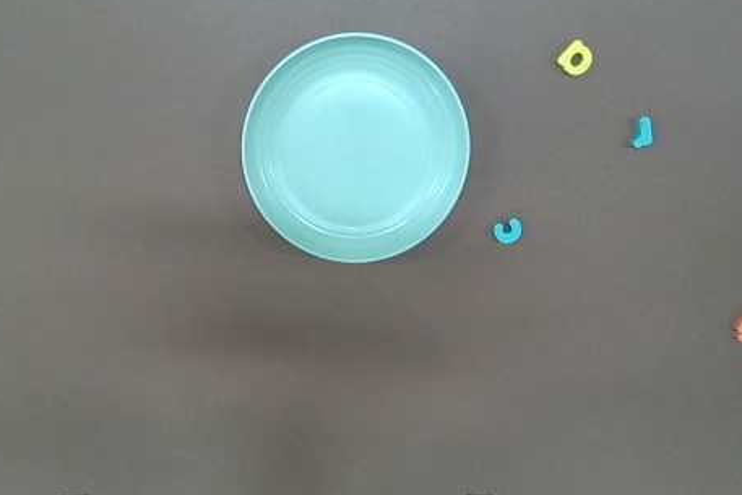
1. Can the hand, opened 50 centimetres, get around the green plate at 356,133?
Yes
2. Please report the distance between the lens and the green plate at 356,133. No need to be exact. Spell it out.
Fifty-six centimetres
